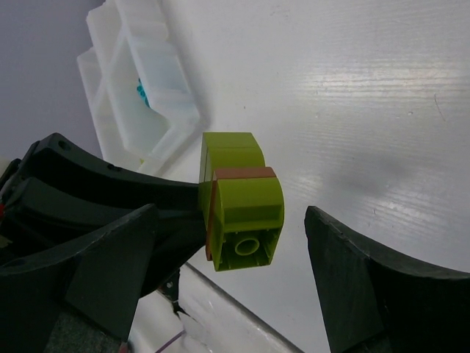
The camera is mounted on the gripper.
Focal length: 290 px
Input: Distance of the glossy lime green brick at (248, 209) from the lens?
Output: ~0.135 m
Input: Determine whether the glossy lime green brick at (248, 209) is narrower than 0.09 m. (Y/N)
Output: Y
